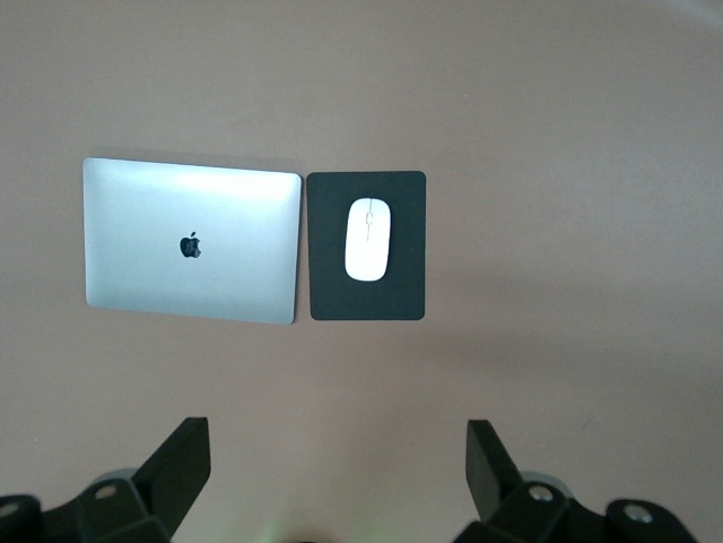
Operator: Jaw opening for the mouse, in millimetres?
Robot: I'd estimate 59 mm.
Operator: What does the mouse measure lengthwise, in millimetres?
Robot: 114 mm, roughly.
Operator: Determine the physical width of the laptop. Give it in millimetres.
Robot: That'd be about 211 mm.
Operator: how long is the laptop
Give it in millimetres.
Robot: It measures roughly 304 mm.
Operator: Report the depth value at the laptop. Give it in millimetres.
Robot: I'd estimate 610 mm.
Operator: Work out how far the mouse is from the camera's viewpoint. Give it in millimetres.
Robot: 593 mm, roughly.
